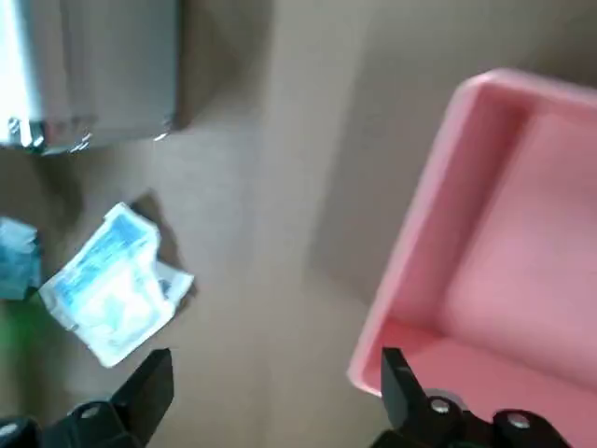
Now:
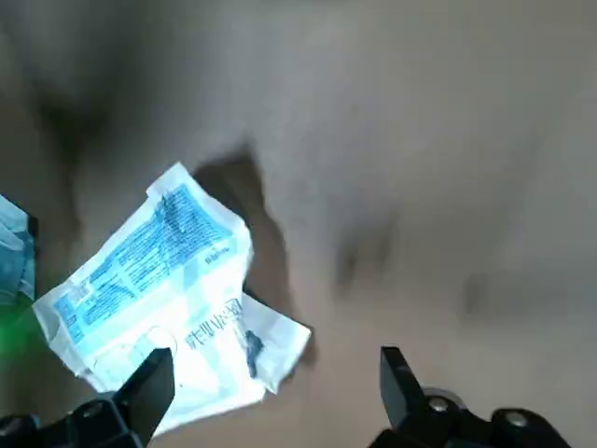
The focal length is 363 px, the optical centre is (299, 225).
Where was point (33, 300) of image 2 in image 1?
[38, 287]
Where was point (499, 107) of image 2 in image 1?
[240, 173]
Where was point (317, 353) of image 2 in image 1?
[198, 288]
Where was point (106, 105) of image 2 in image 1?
[81, 175]
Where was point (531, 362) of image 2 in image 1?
[277, 274]
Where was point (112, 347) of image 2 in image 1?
[91, 304]
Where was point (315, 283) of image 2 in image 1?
[190, 252]
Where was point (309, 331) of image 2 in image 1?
[192, 276]
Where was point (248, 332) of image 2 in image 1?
[161, 280]
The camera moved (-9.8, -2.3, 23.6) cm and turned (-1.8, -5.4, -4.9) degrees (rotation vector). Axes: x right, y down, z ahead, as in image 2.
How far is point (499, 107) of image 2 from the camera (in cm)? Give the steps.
Match in image 1: (240, 173)
Lens distortion: small
Corrected for the turn = (240, 173) rotated by (1.8, 5.4, 4.9) degrees = (280, 159)
Parallax in x = 280 - 499 = -219 px
Pixels from centre = 280 - 299 = -19 px
Depth = (focal length × move right - pixels from centre × move ahead) / parallax = (363 × (-9.8) - (-19) × 23.6) / (-219) = (-3557.4 - (-448.4)) / (-219) = -3109 / (-219) = 14.2 cm
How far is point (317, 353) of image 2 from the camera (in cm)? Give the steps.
Match in image 1: (198, 288)
Lens distortion: small
Corrected for the turn = (198, 288) rotated by (1.8, 5.4, 4.9) degrees = (230, 268)
Parallax in x = 230 - 317 = -87 px
Pixels from centre = 230 - 299 = -69 px
Depth = (focal length × move right - pixels from centre × move ahead) / parallax = (363 × (-9.8) - (-69) × 23.6) / (-87) = (-3557.4 - (-1628.4)) / (-87) = -1929 / (-87) = 22.2 cm
